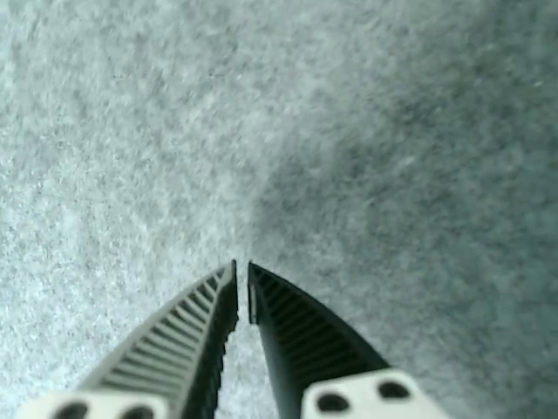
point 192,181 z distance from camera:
12.8 centimetres
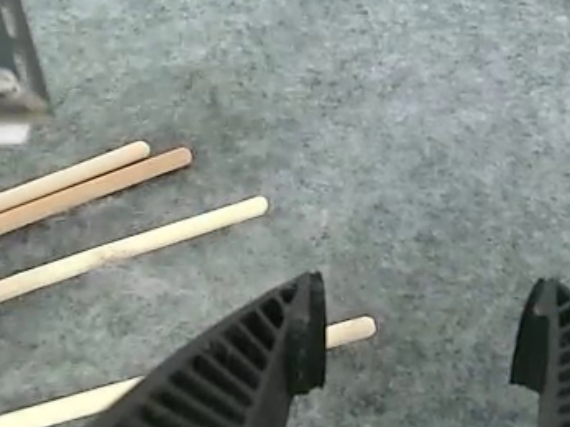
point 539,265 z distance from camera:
19.6 centimetres
